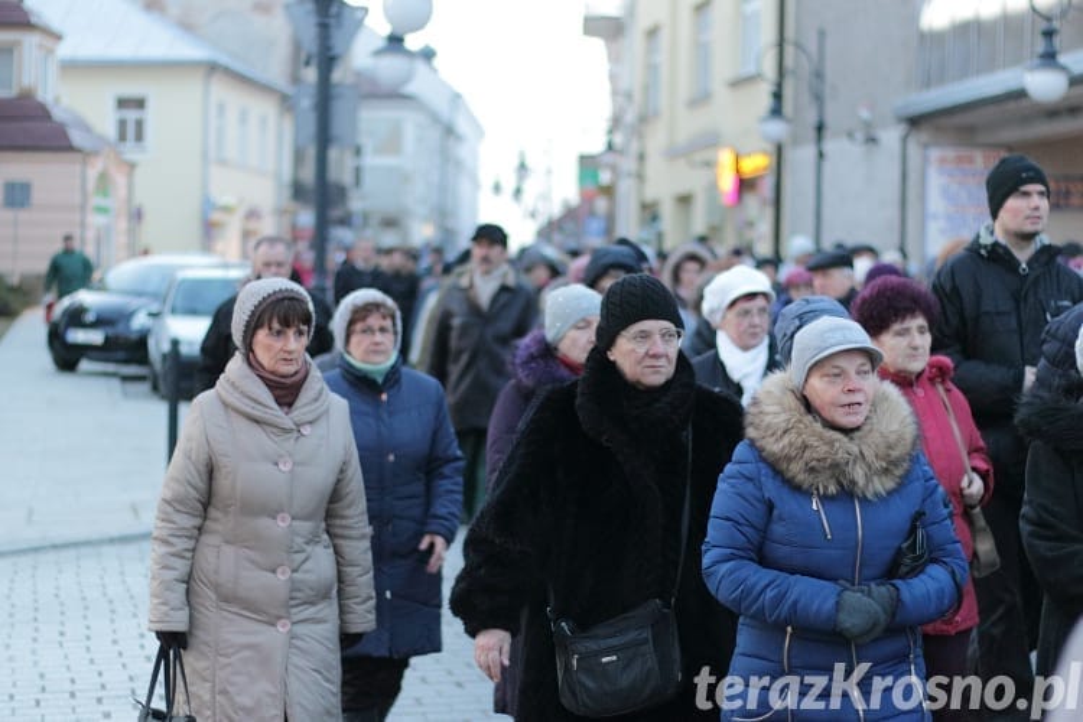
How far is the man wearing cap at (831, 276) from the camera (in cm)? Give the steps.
Endpoints: (843, 250), (843, 306)
Real size ≈ 31.9 cm
Size in the image = 306 − 250 = 56 px
Focal length ≈ 1810 px
Depth = focal length × real size ÷ size in the image = 1810 × 31.9 ÷ 56 = 1031.1 cm
